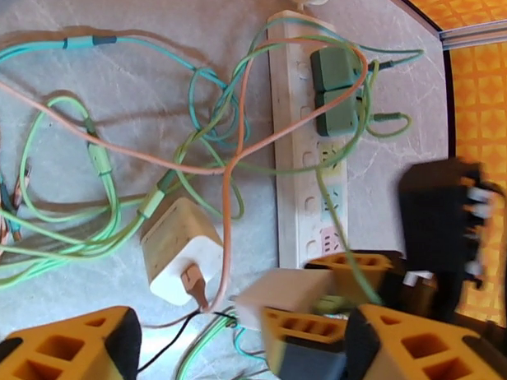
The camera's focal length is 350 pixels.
**Question:** In the left-right direction, how far is the white charger at (181, 249) from the fingers in cm? Roughly is fine.
**Answer:** 4 to the left

**Question:** How far in front of the end effector tip, along its axis, is the white charger at (181, 249) in cm? Roughly is fine. Number only.
**Answer:** 10

